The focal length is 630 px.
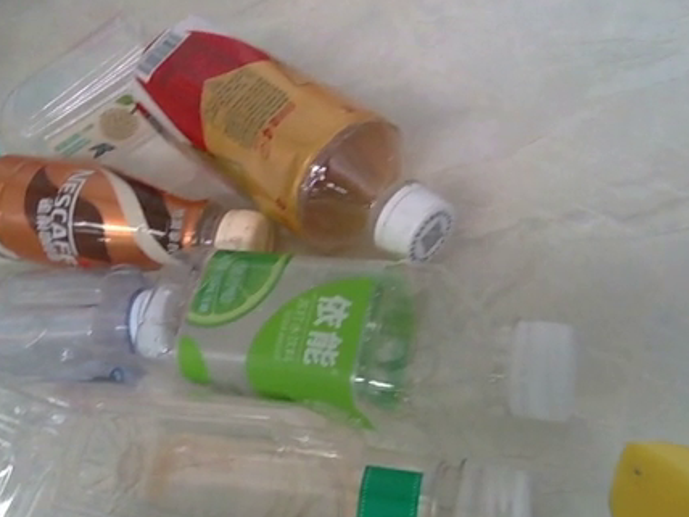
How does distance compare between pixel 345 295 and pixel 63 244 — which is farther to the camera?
pixel 63 244

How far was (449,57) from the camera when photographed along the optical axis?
0.34 m

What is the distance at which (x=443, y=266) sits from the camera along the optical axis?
28.3 centimetres

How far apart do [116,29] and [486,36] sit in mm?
210

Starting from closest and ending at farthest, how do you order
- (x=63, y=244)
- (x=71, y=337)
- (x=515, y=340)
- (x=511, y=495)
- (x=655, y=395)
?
1. (x=511, y=495)
2. (x=515, y=340)
3. (x=655, y=395)
4. (x=71, y=337)
5. (x=63, y=244)

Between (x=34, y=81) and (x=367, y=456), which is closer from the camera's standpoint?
(x=367, y=456)

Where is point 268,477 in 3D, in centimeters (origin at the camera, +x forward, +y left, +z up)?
(25.9, 3.2, -9.0)

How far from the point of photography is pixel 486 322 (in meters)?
0.27

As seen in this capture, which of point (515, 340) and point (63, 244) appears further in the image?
point (63, 244)

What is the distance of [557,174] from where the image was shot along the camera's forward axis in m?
0.29

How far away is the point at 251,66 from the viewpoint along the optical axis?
286 mm

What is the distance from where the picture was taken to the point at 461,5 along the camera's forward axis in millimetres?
358

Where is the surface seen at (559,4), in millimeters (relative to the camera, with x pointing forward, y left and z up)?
(336, -111, 133)

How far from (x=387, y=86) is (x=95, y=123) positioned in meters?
0.17

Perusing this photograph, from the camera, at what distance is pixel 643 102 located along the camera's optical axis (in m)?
0.29

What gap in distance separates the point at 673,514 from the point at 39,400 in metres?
0.27

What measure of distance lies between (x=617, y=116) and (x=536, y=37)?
0.216 feet

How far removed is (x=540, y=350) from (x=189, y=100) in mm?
191

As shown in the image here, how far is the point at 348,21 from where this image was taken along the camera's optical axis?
0.38 meters

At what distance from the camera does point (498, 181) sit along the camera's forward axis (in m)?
0.29

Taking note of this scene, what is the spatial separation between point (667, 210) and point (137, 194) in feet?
0.76

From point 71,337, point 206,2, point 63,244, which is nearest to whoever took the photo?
point 71,337

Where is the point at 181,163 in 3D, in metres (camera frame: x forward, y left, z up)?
(0.363, 0.096, 0.056)
